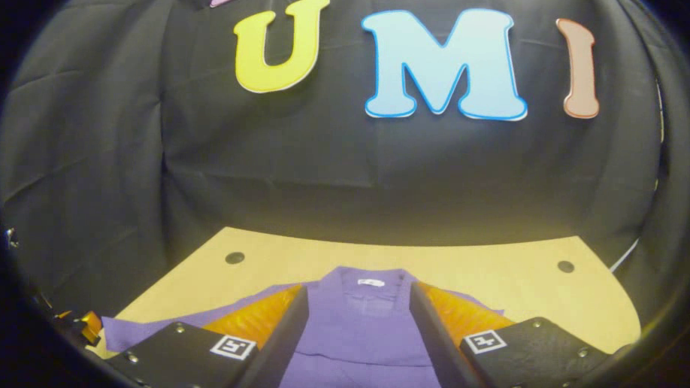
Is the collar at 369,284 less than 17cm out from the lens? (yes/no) no
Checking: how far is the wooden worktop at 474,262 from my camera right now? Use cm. 46.2cm
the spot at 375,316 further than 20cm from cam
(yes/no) yes
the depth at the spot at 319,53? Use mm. 459mm
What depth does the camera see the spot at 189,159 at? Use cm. 67.6cm
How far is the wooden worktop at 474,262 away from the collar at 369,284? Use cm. 24.4cm
